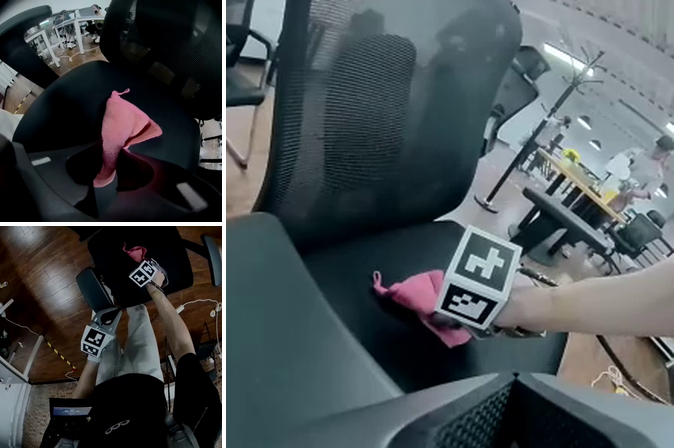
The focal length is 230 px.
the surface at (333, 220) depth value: 35.8 centimeters
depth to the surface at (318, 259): 35.6 centimeters
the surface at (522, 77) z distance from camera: 125.7 centimeters
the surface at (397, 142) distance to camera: 36.6 centimeters
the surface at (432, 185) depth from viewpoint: 47.0 centimeters
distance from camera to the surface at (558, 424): 5.7 centimeters
